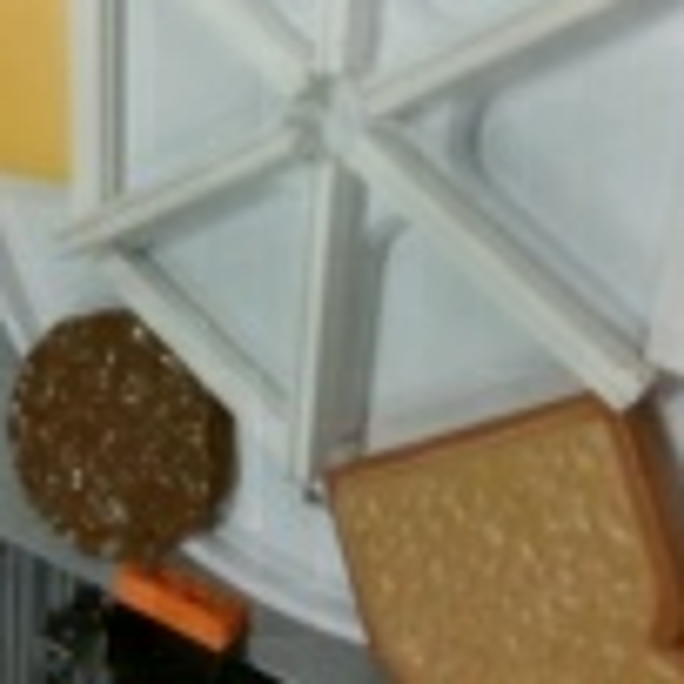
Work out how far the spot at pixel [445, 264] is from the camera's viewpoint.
around 23.2 centimeters
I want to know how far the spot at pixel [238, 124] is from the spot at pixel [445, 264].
around 6.3 centimeters
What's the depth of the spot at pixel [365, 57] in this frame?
around 21.8 centimeters
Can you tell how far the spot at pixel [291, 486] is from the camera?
around 27.4 centimeters
